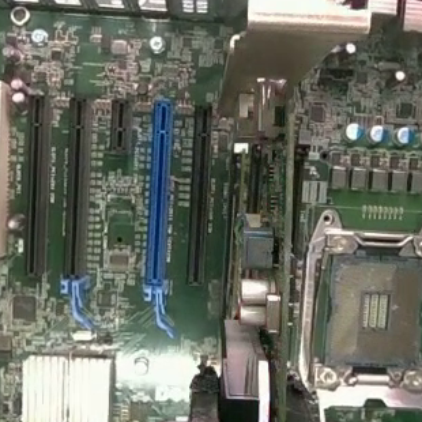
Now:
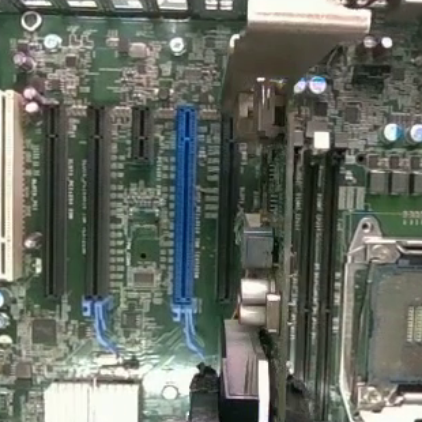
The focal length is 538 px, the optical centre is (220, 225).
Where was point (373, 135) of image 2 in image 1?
[336, 134]
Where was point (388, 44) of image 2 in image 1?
[352, 49]
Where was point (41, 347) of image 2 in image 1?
[21, 322]
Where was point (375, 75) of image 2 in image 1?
[339, 78]
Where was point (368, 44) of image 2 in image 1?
[334, 49]
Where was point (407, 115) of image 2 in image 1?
[369, 116]
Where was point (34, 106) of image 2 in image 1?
[21, 97]
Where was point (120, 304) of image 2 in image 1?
[96, 284]
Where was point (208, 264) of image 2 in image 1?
[180, 249]
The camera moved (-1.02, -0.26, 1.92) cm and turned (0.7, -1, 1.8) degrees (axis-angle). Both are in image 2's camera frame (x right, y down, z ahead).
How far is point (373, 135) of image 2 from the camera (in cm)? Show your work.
Match in image 1: (336, 134)
Lens distortion: small
With the camera's turn undone = (336, 134) rotated by (-0.7, 1, -1.8) degrees = (343, 137)
Shift in x = 343 - 373 = -30 px
Pixels from centre = 343 - 220 = 123 px
Depth = (focal length * move right - pixels from centre * move ahead) / shift = (538 * (-1.02) - 123 * 1.92) / (-30) = (-548.76 - 236.16) / (-30) = -784.92 / (-30) = 26.2 cm
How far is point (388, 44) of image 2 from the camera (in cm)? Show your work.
Match in image 1: (352, 49)
Lens distortion: small
With the camera's turn undone = (352, 49) rotated by (-0.7, 1, -1.8) degrees = (356, 51)
Shift in x = 356 - 388 = -32 px
Pixels from centre = 356 - 220 = 136 px
Depth = (focal length * move right - pixels from centre * move ahead) / shift = (538 * (-1.02) - 136 * 1.92) / (-32) = (-548.76 - 261.12) / (-32) = -809.88 / (-32) = 25.3 cm
